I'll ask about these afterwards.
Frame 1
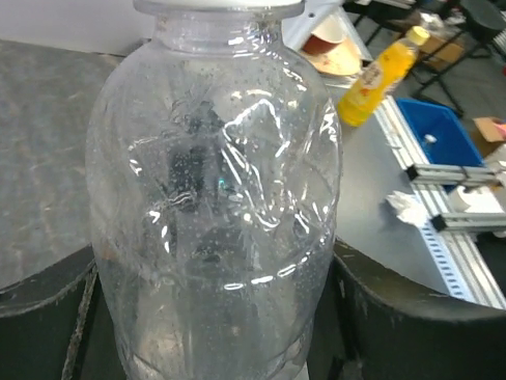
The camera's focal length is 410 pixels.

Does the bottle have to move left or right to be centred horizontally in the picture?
left
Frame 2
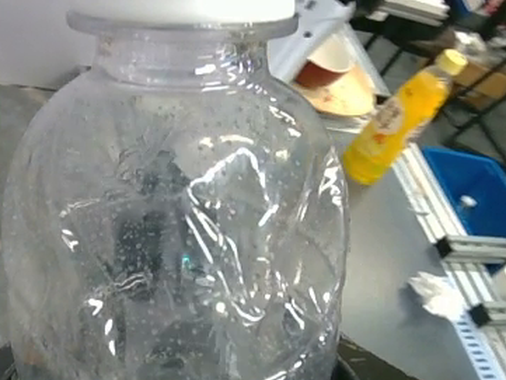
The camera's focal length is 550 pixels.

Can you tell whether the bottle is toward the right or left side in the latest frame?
right
